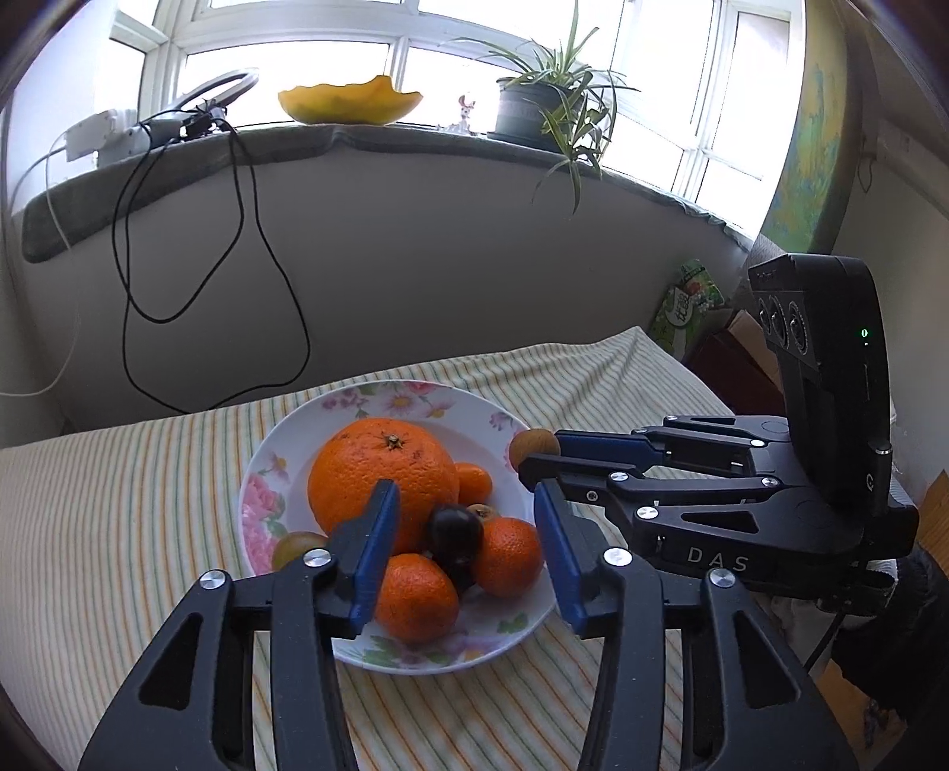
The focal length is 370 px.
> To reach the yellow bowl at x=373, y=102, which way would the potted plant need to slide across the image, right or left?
left
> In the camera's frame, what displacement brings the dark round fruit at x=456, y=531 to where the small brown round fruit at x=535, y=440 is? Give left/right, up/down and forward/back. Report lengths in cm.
right by 3.6, up by 3.5, forward by 2.4
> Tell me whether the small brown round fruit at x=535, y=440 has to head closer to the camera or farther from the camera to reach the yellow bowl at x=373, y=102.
farther
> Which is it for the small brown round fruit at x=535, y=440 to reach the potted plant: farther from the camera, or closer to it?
farther
